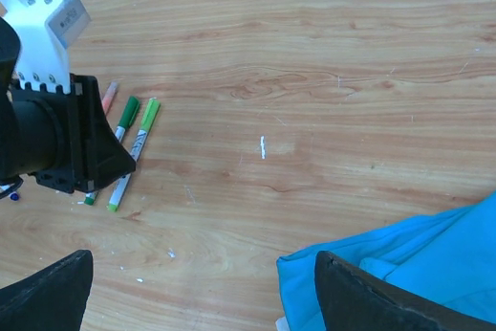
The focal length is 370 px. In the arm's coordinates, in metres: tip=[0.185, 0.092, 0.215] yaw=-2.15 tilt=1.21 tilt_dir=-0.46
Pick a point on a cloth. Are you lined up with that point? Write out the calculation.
Cloth: pixel (451, 266)
Going straight down, the gripper lands at: (265, 302)
Error right in the picture ~ 0.141 m
Error up in the picture ~ 0.018 m
Picture right, in the arm's axes = (cos(yaw), sin(yaw)) = (cos(-2.15), sin(-2.15)) = (-0.547, -0.837)
Picture up, in the arm's axes = (-sin(yaw), cos(yaw)) = (0.837, -0.547)
Move = error right * picture right + error up * picture up = 0.141 * (-0.547, -0.837) + 0.018 * (0.837, -0.547) = (-0.062, -0.128) m
Goal = tip + move = (0.185, 0.092) + (-0.062, -0.128) = (0.123, -0.036) m
Distance to move = sqrt((-0.062)**2 + (-0.128)**2) = 0.142 m
Lined up (within 0.02 m)? 0.142 >= 0.02, so no
